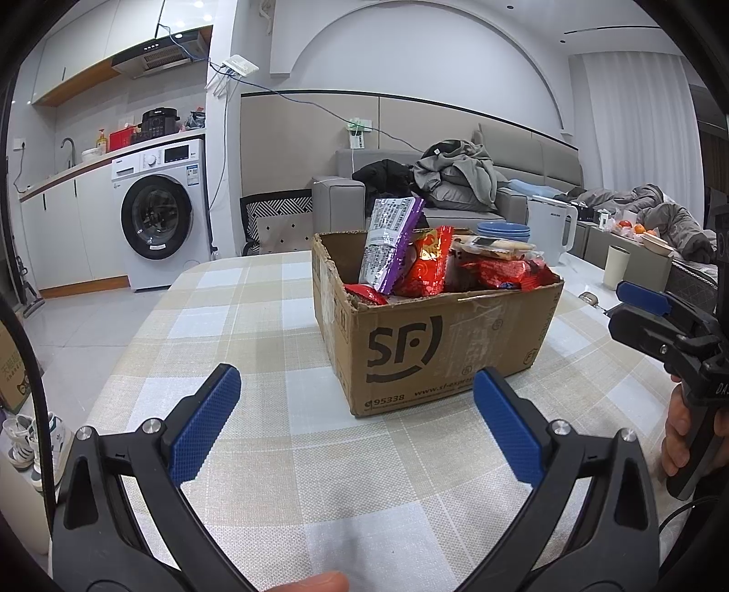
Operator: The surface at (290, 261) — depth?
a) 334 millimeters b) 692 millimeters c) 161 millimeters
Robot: b) 692 millimeters
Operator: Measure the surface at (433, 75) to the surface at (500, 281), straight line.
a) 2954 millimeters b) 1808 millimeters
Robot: a) 2954 millimeters
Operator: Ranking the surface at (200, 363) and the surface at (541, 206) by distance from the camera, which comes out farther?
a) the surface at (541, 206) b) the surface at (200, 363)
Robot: a) the surface at (541, 206)
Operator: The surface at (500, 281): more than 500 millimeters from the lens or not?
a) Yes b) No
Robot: b) No
